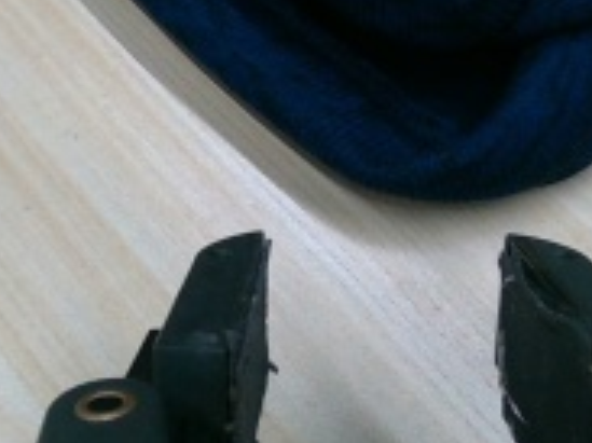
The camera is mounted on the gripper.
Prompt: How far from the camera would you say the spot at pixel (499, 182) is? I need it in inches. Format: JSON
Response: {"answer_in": 6}

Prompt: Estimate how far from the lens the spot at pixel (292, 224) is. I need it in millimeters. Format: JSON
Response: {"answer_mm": 159}

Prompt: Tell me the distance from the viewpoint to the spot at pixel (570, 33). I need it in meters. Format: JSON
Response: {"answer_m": 0.16}

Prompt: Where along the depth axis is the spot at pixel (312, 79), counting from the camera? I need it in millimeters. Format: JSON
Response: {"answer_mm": 169}

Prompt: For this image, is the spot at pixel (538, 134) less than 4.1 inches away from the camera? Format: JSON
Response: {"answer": false}

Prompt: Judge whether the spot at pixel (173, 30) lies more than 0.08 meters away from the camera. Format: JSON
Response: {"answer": true}

